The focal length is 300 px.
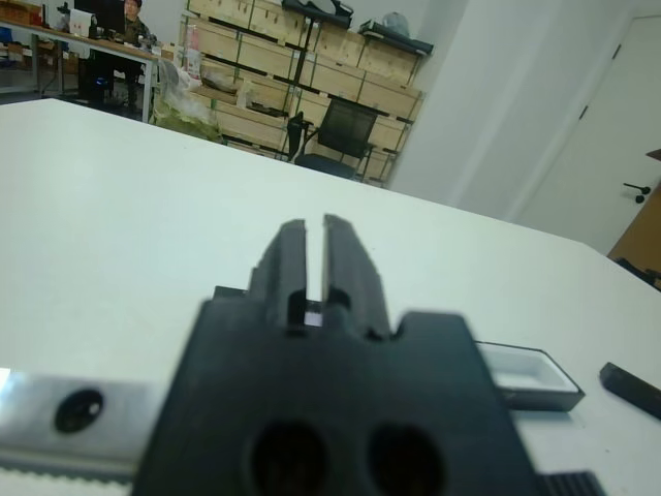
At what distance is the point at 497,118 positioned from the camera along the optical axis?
2594mm

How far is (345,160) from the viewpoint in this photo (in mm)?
2876

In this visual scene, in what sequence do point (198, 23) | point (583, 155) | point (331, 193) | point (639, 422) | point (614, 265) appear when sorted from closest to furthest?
1. point (639, 422)
2. point (331, 193)
3. point (614, 265)
4. point (583, 155)
5. point (198, 23)

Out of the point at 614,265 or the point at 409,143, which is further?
the point at 409,143

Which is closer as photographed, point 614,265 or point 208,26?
point 614,265

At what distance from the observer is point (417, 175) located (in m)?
2.93

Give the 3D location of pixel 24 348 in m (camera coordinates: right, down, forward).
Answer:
(-0.164, 0.056, 0.168)

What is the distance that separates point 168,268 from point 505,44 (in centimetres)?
313.4

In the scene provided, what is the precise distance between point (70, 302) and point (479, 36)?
10.348 ft

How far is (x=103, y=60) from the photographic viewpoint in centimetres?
292.0

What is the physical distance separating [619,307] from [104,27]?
398.3 centimetres

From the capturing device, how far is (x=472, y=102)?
2.59 metres

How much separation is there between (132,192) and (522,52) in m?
3.12

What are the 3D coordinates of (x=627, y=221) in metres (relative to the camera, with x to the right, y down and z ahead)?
(1.929, -0.175, 1.829)

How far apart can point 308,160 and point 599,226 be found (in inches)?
82.15

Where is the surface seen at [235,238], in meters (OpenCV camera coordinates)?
(-0.089, -0.013, 0.344)

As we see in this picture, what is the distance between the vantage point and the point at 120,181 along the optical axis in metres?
0.39

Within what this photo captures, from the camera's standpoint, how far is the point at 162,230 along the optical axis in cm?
31.4

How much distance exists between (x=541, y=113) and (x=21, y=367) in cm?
333.9

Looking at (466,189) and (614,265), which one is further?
(466,189)

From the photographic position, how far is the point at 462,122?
8.734 feet

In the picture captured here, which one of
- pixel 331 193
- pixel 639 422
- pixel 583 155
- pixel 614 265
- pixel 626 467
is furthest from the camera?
pixel 583 155

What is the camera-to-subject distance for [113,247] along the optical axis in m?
0.27
